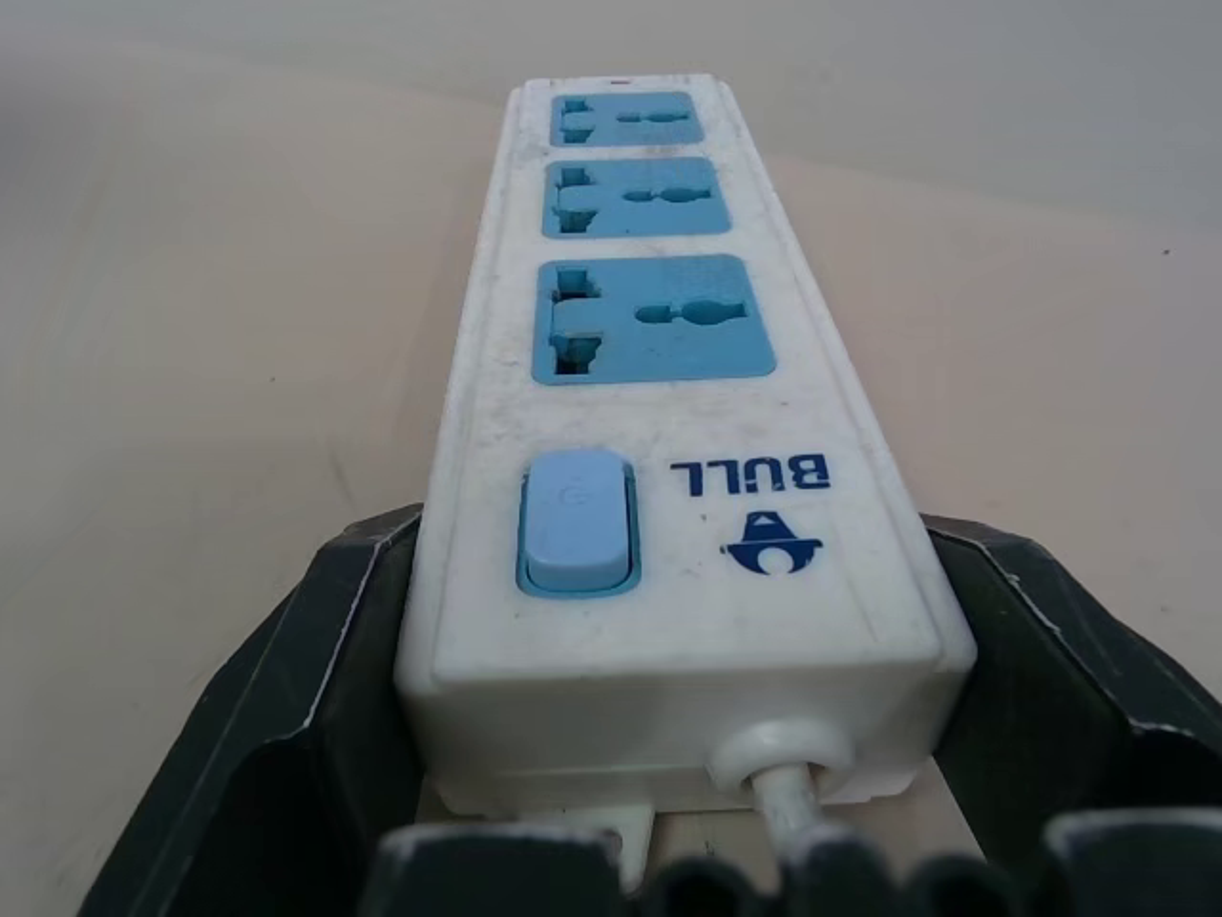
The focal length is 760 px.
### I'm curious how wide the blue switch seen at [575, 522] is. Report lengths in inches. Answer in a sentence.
To fit around the blue switch seen at [575, 522], the fingers should spread 0.5 in.

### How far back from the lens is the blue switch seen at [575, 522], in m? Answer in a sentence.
The depth of the blue switch seen at [575, 522] is 0.075 m.

